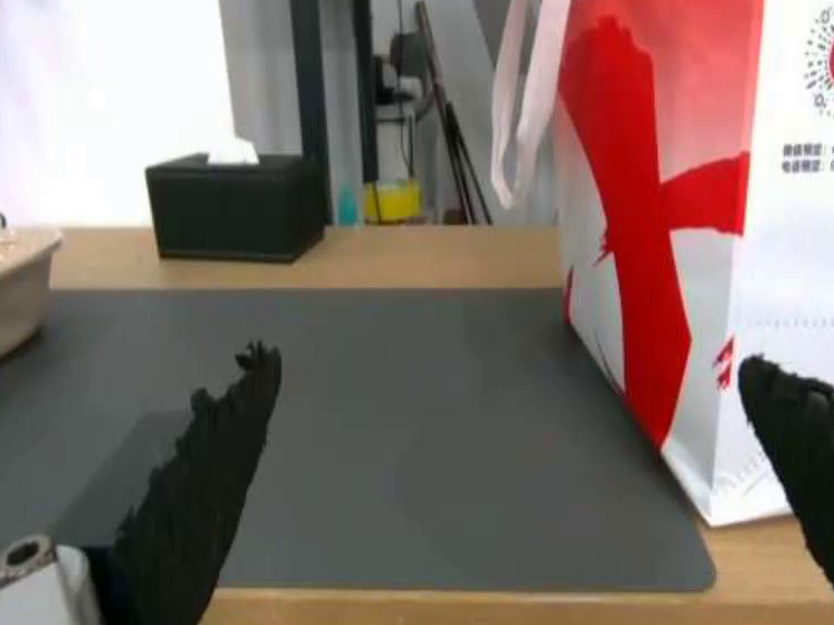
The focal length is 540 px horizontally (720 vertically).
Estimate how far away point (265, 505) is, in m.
0.35
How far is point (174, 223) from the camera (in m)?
0.74
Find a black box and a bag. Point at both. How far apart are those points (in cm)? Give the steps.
Black box: at (261, 213), depth ≈ 71.5 cm
Bag: at (776, 134), depth ≈ 26.8 cm
Gap in the image plane ≈ 43.0 cm
Depth gap = 71.5 - 26.8 = 44.7 cm
Straight-line distance = sqrt(gap in the image plane^2 + depth gap^2) = sqrt(43.0^2 + 44.7^2) = 62.0 cm
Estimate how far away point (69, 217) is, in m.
0.91
